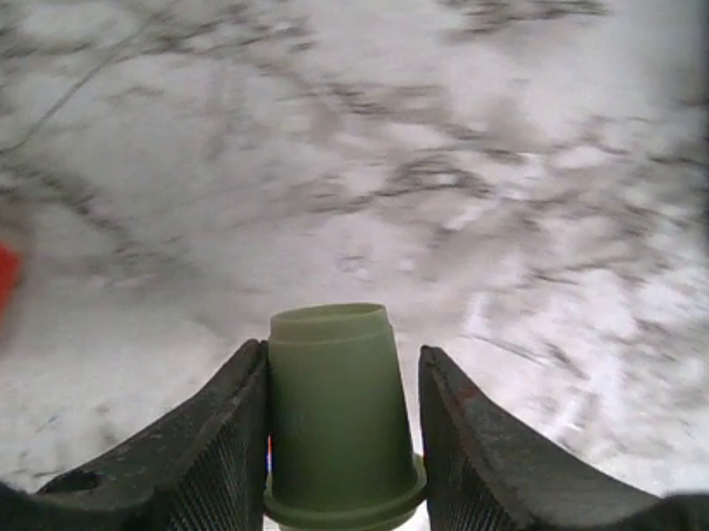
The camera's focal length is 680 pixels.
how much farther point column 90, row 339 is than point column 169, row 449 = 0.118 metres
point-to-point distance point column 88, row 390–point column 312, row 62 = 0.129 metres
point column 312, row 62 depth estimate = 0.231 metres
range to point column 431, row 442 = 0.124 metres
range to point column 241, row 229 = 0.220 metres
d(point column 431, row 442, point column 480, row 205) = 0.136 metres
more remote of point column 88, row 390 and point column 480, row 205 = point column 480, row 205
